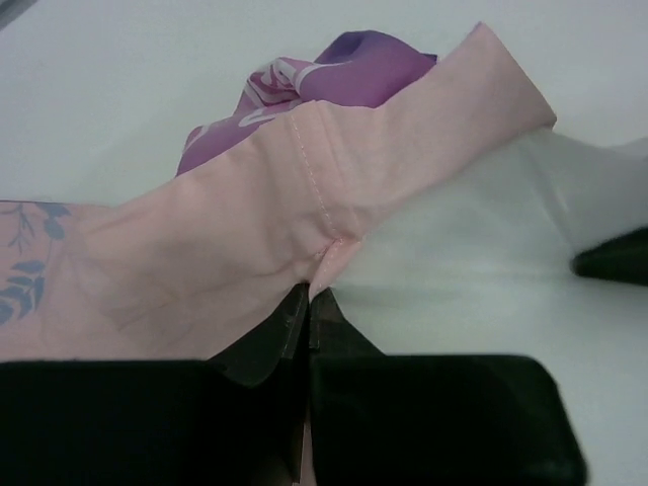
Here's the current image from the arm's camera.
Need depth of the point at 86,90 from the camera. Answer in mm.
approx. 267 millimetres
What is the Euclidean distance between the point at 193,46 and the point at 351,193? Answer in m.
approx. 0.211 metres
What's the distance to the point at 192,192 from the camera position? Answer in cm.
approx. 14.3 centimetres
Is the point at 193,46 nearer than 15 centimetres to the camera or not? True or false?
false
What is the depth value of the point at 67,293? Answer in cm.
approx. 22.9 centimetres
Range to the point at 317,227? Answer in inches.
approx. 5.4 inches
